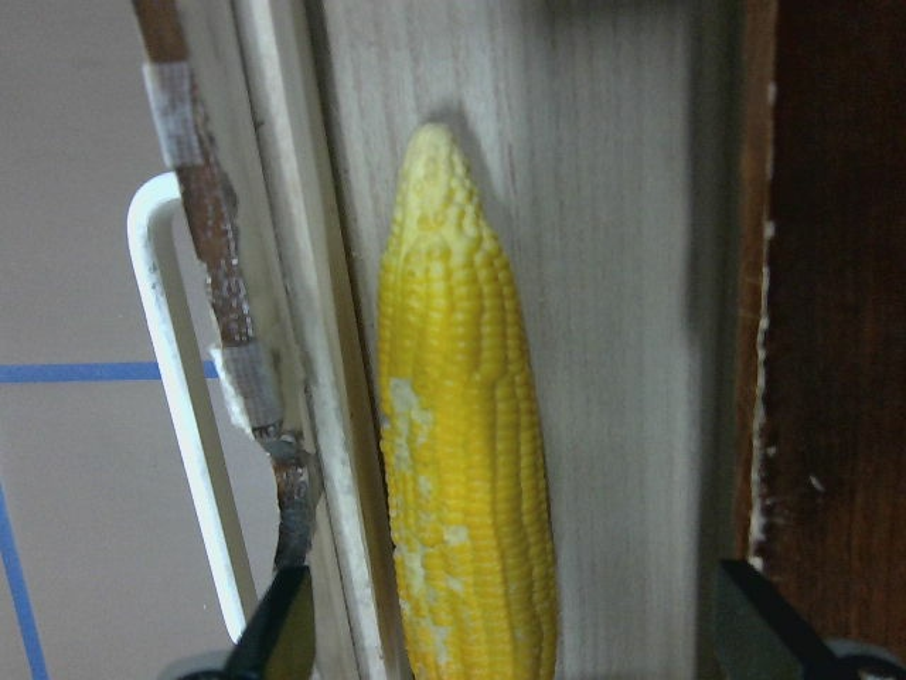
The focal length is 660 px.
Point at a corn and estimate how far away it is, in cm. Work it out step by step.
Location: (460, 435)
Edges: (386, 413), (533, 396)
Size in the image = √((533 - 386)² + (413 - 396)²) = 148 px
Actual size ≈ 4.1 cm
Distance from the camera = focal length · actual size / size in the image = 660 · 4.1 / 148 = 18.3 cm
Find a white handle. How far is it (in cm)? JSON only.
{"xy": [156, 204], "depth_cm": 17.6}
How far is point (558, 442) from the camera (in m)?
0.198
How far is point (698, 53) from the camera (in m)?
0.163
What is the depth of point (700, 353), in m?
0.184
